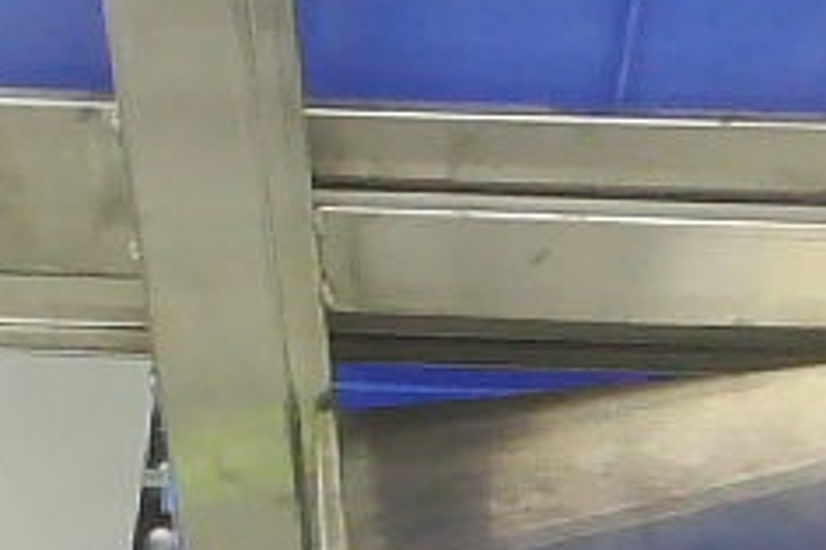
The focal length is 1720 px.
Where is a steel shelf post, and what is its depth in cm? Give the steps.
Position in the image: (222, 267)
Opposite edges: (140, 259), (313, 235)
Span in the image = √((313 − 140)² + (259 − 235)²) = 175 px
Real span ≈ 6.2 cm
Distance from the camera = focal length × real span ÷ span in the image = 1720 × 6.2 ÷ 175 = 60.9 cm
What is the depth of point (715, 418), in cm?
58.4
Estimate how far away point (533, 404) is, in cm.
62.6
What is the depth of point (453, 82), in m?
0.665
